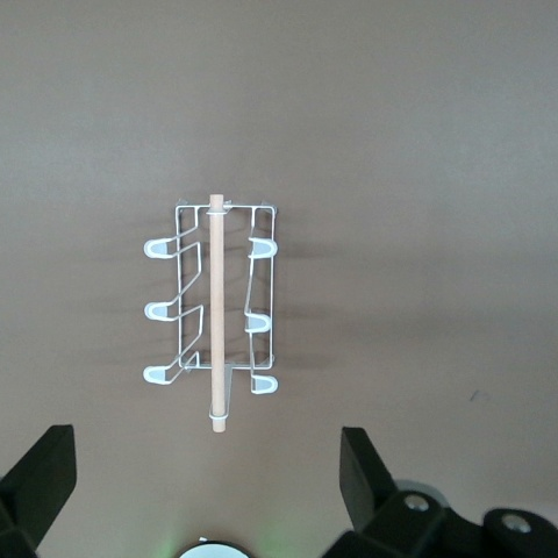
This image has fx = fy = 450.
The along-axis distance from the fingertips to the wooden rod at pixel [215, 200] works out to 282 millimetres.
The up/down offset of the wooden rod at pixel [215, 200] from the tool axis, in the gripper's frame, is 118 millimetres up.
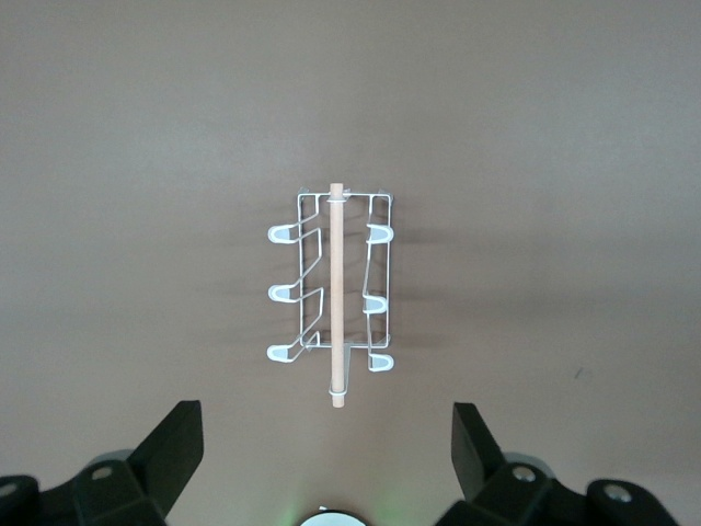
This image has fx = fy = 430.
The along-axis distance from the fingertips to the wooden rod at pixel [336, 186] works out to 283 millimetres.
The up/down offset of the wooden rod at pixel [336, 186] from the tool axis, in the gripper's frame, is 121 millimetres up.
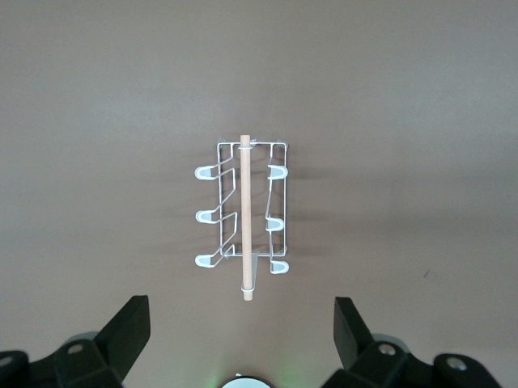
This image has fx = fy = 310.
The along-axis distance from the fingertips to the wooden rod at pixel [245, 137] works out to 281 millimetres.
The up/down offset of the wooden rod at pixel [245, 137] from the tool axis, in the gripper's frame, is 120 millimetres up.
